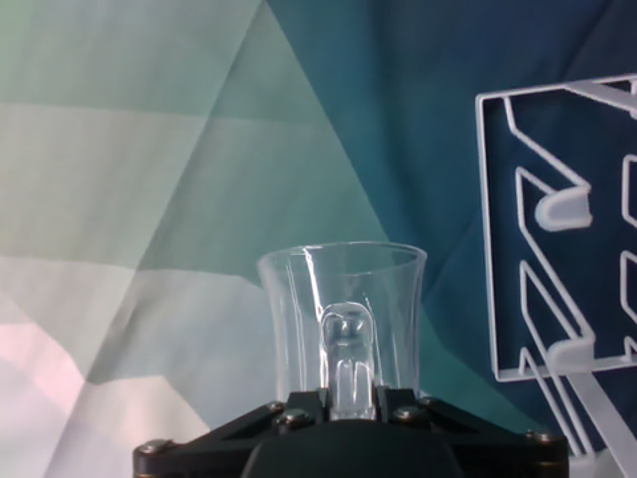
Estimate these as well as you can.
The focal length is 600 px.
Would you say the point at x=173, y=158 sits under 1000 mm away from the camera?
Yes.

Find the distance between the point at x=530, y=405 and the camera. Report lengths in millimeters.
About 500 mm.

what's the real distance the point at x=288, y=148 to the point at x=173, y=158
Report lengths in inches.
About 3.3 in.

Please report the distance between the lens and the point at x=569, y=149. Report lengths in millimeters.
About 420 mm.

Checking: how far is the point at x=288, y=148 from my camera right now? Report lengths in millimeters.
About 431 mm.

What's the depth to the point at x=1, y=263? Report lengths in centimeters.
About 47.2 cm.

